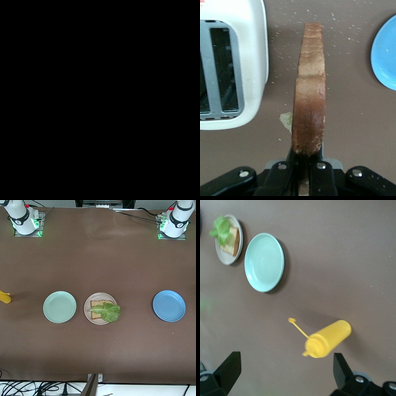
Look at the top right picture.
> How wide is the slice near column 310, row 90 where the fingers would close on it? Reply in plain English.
About 0.018 m, judging by the image.
